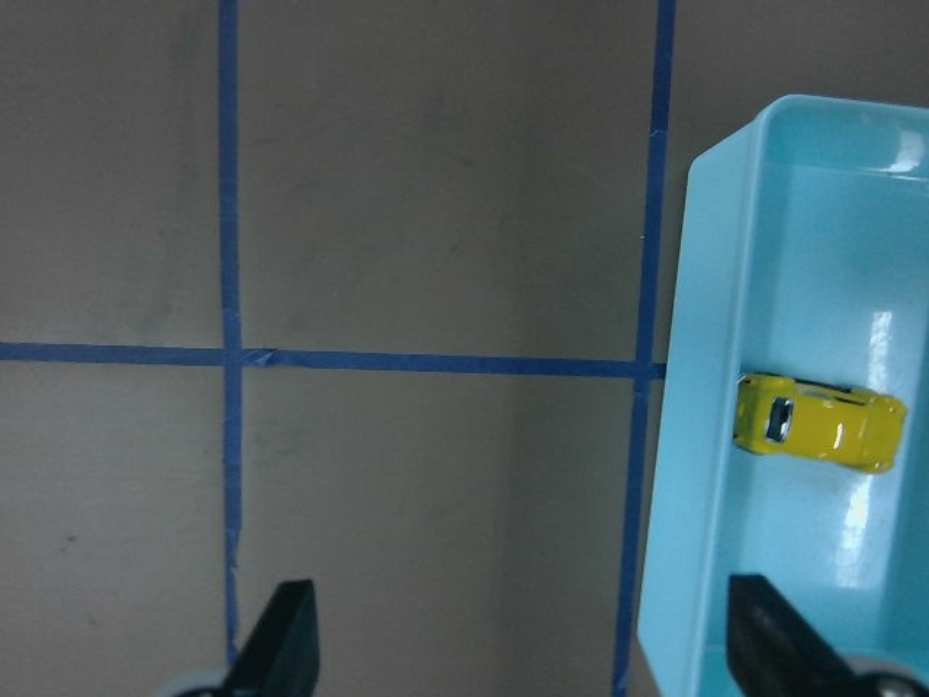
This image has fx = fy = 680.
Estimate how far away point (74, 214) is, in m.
0.369
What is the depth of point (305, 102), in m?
0.367
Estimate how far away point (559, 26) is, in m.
0.369
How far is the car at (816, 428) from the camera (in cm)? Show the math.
Real size ≈ 4.3 cm
Endpoints: (812, 458), (824, 385)
Size in pixels = √((824 - 812)² + (458 - 385)²) = 74 px
Distance = focal length × real size / size in pixels = 680 × 4.3 / 74 = 39.5 cm
